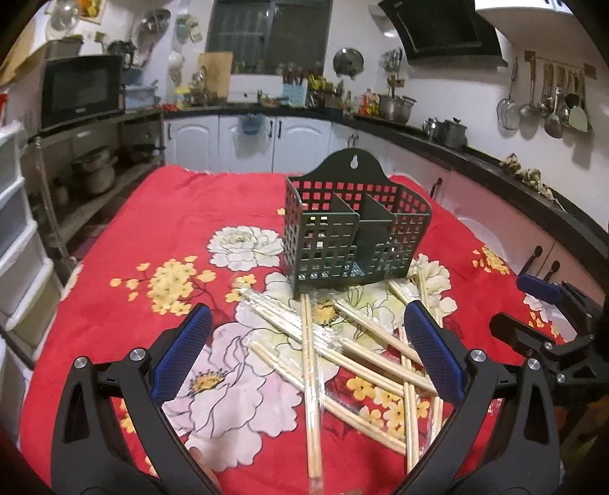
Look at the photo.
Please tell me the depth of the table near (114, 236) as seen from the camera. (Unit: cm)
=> Looks like 30.7 cm.
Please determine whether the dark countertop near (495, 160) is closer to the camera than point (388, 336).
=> No
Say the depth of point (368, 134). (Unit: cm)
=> I'd estimate 108.3 cm.
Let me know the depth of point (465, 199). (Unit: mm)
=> Roughly 535 mm from the viewpoint.
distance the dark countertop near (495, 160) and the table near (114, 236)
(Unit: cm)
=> Just about 143.5 cm.
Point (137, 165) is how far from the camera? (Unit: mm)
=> Around 1161 mm.
